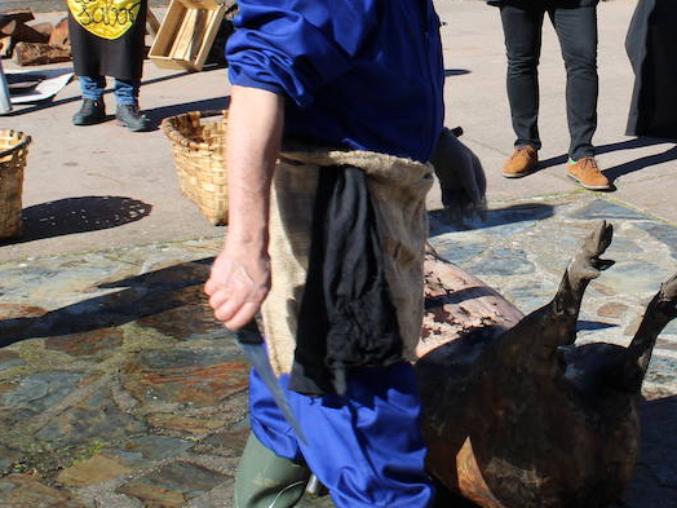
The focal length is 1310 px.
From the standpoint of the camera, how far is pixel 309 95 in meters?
2.48

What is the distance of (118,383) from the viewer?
15.0 feet

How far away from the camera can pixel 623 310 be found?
5043 millimetres

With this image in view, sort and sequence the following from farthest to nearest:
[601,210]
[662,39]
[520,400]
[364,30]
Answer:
[662,39], [601,210], [520,400], [364,30]

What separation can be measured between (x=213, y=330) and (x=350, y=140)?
99.1 inches

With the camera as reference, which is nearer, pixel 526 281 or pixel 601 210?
pixel 526 281

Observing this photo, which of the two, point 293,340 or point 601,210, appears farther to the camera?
point 601,210

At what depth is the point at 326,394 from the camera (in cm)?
266

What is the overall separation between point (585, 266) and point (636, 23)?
5.20 metres

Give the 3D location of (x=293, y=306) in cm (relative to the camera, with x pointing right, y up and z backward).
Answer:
(-8, -10, -265)

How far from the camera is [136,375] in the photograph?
15.2ft

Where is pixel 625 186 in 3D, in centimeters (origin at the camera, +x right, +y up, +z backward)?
(152, 35, -684)

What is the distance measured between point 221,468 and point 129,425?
44cm

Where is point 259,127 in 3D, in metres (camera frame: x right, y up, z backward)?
(-0.14, 0.23, -2.42)

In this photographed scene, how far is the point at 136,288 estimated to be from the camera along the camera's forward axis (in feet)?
18.2

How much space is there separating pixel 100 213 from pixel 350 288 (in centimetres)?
424

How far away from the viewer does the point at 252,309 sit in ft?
8.03

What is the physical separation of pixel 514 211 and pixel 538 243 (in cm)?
53

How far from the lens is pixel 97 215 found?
664 centimetres

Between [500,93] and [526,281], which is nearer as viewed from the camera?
[526,281]

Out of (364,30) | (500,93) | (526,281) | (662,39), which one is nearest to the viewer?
(364,30)

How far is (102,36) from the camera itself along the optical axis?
8.19m

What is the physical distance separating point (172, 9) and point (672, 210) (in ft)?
17.2
